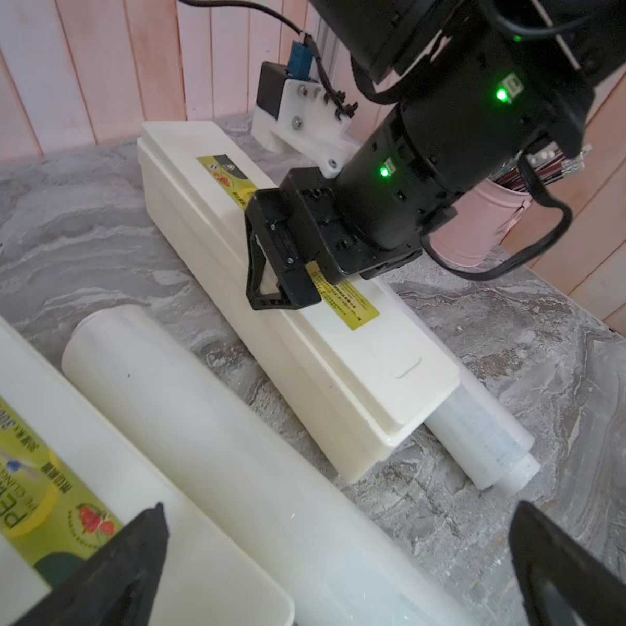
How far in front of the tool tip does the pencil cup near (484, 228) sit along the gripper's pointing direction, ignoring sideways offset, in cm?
approx. 37.7cm

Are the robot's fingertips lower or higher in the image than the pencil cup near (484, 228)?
lower

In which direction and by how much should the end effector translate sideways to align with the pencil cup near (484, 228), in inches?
right: 7.3in

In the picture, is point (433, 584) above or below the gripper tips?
below

